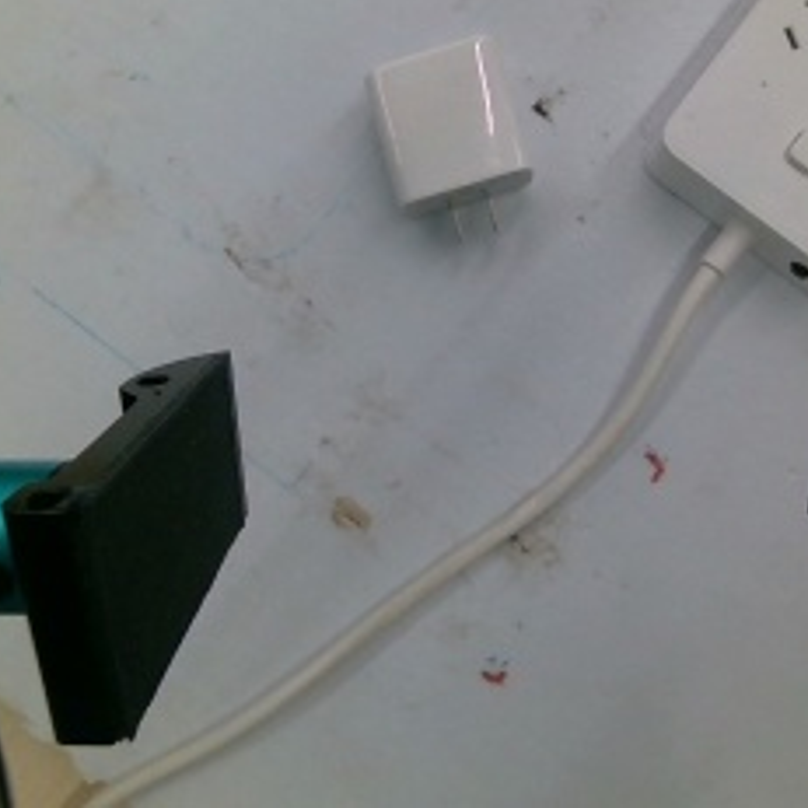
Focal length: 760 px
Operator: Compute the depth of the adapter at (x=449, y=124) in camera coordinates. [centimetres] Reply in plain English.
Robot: From the viewpoint of this photo, the adapter at (x=449, y=124) is 25.0 cm away.
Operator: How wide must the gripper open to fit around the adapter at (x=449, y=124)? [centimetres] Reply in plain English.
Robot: A gripper closing on the adapter at (x=449, y=124) needs an opening of about 4.5 cm.
